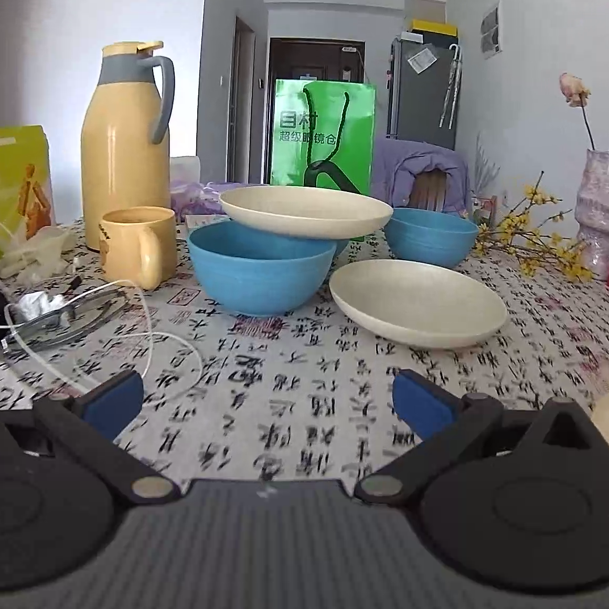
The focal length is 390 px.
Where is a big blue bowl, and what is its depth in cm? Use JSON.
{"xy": [257, 274], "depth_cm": 33.2}
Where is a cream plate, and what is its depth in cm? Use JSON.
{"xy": [295, 219], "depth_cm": 35.3}
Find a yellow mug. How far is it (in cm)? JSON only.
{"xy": [137, 243], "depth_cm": 40.8}
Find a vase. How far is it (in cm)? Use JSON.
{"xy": [595, 219], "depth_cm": 53.7}
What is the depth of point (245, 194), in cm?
49.0
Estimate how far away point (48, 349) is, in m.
0.300
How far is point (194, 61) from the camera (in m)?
2.579
